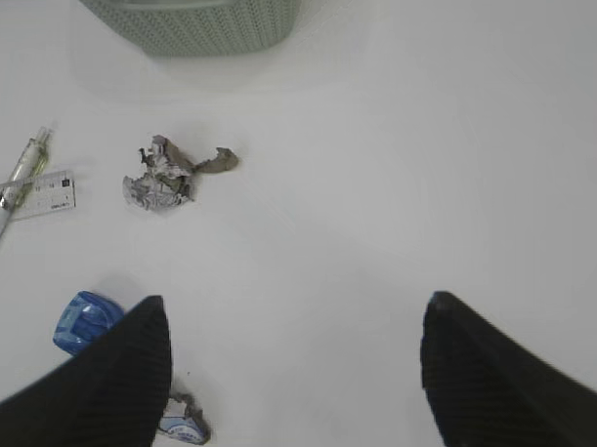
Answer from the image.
pixel (514, 349) depth (from camera): 90 millimeters
pixel (521, 66) distance from viewpoint: 324 millimeters
pixel (316, 255) to pixel (259, 202) straight line: 53 millimeters
camera depth of pixel (259, 202): 325 millimeters
